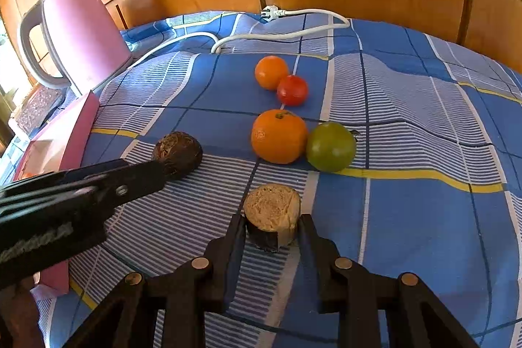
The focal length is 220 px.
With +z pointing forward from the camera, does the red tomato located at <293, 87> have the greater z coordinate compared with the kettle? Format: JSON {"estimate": "no"}
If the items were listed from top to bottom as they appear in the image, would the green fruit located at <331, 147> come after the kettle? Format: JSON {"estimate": "yes"}
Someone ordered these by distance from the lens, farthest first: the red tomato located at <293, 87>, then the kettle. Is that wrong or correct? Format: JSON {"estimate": "wrong"}
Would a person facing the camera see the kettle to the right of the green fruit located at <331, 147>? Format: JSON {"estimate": "yes"}
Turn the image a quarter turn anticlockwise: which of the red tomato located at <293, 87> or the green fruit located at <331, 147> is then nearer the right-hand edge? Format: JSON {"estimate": "the green fruit"}
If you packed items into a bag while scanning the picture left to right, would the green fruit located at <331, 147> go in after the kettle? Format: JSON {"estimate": "yes"}
